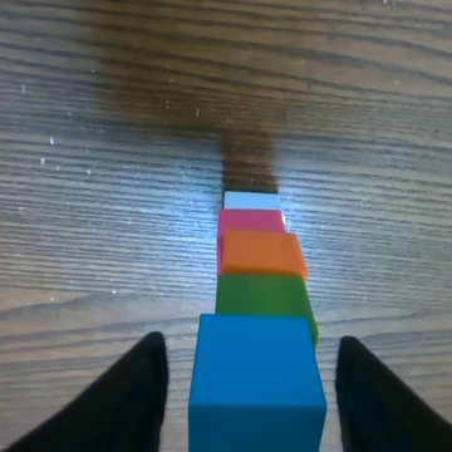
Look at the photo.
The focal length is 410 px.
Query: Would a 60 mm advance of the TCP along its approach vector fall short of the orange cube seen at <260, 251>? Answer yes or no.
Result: No.
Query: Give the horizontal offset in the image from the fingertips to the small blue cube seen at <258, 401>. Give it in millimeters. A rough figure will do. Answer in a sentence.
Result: To be in line with the small blue cube seen at <258, 401>, the fingertips should slide 2 mm to the right.
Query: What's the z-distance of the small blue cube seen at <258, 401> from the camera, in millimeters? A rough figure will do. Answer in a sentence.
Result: Looking through the camera, the small blue cube seen at <258, 401> is about 75 mm away.
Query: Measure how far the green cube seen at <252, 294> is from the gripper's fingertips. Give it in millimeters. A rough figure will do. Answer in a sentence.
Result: From the end effector fingertips to the green cube seen at <252, 294> it is 18 mm.
